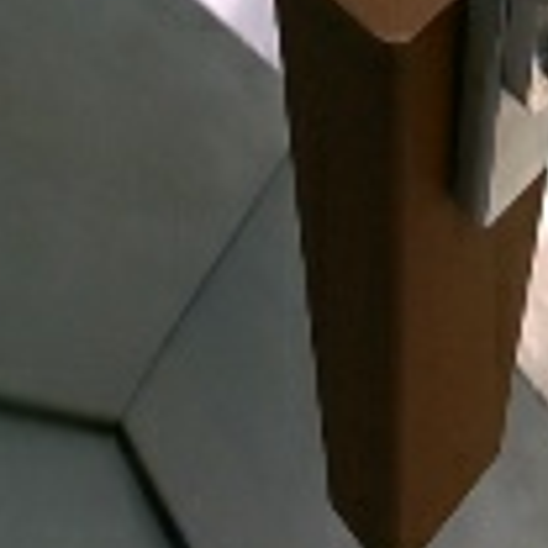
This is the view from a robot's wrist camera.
the spot at x=108, y=513 depth estimate:
41 centimeters.
Euclidean distance the spot at x=102, y=492 to the spot at x=308, y=545:
10 centimeters.
camera-nearest of the spot at x=171, y=466 and the spot at x=345, y=413:
The spot at x=345, y=413.
the spot at x=202, y=287 depth from viewpoint:
51 centimeters.
the spot at x=102, y=492 camera depth:
41 centimeters.
the spot at x=308, y=545 vs the spot at x=229, y=297 closest:
The spot at x=308, y=545.
